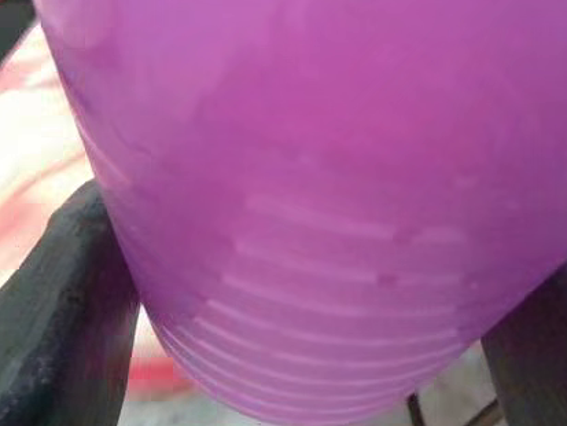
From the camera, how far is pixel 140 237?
0.216 ft

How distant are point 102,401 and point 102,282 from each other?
0.01 meters

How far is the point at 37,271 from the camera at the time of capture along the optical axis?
2.59 inches

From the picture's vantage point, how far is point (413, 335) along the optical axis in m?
0.07

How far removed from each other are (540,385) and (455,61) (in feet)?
0.16

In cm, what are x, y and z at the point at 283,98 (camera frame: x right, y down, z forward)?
(0.0, -1.0, 4.8)

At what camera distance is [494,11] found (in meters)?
0.04

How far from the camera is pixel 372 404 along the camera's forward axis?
88 millimetres

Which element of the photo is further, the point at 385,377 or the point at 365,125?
the point at 385,377

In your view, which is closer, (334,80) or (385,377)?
(334,80)

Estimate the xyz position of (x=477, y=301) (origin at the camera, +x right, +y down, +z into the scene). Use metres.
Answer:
(0.023, 0.010, 0.067)

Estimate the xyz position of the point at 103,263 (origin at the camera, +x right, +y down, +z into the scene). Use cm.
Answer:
(-2.3, 0.6, 7.1)

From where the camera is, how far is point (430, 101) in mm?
47

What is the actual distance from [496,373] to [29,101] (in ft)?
0.82

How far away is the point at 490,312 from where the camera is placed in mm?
73

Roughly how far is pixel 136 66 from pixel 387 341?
42mm

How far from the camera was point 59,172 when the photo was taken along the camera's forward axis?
0.715ft

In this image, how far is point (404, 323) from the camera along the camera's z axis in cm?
6.5

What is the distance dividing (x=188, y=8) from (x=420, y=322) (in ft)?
0.14

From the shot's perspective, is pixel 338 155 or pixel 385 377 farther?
pixel 385 377
